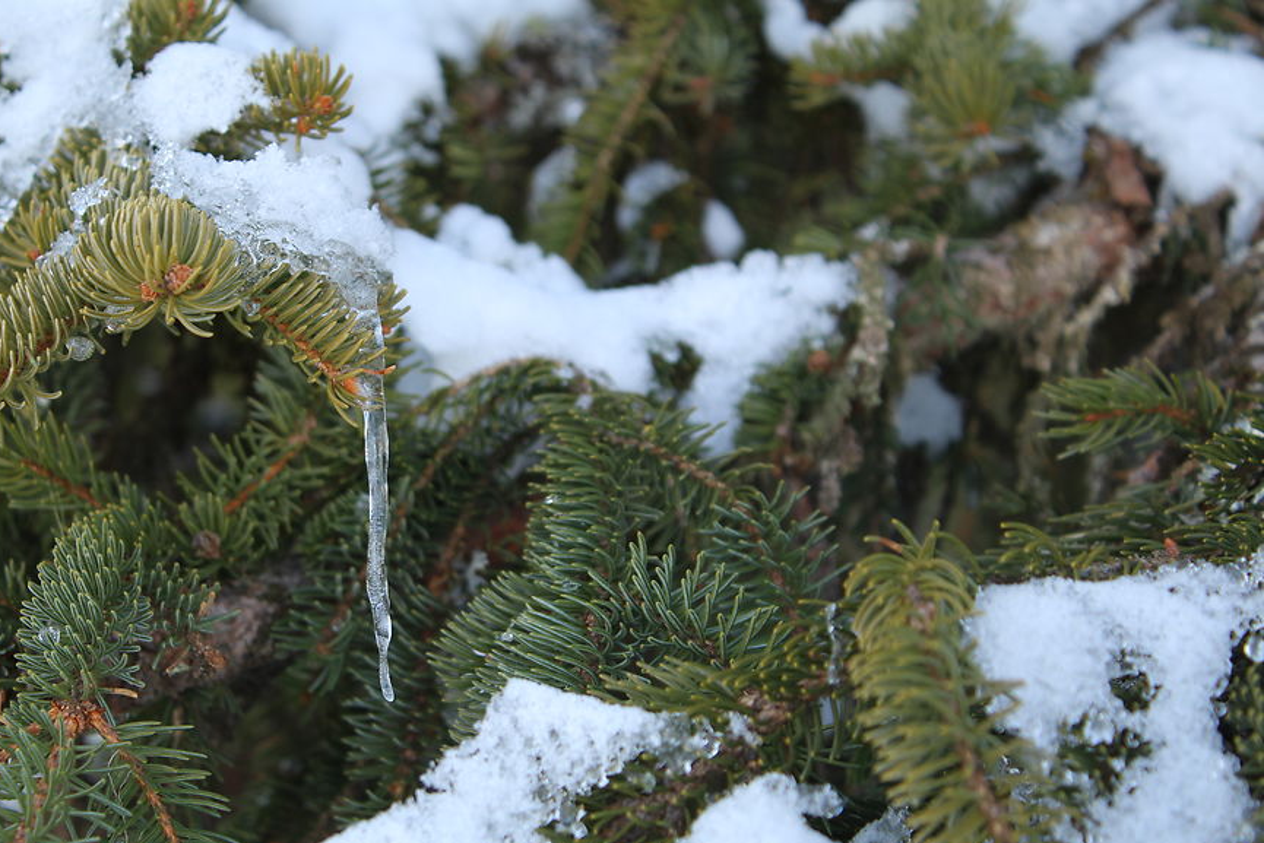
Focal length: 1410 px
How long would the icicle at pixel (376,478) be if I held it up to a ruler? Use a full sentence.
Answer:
Along its longest axis, the icicle at pixel (376,478) measures 122 millimetres.
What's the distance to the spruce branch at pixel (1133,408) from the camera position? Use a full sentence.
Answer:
The spruce branch at pixel (1133,408) sits 437 millimetres from the camera.
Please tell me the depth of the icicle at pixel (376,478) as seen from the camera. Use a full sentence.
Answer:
Relative to the camera, the icicle at pixel (376,478) sits at a depth of 406 millimetres.
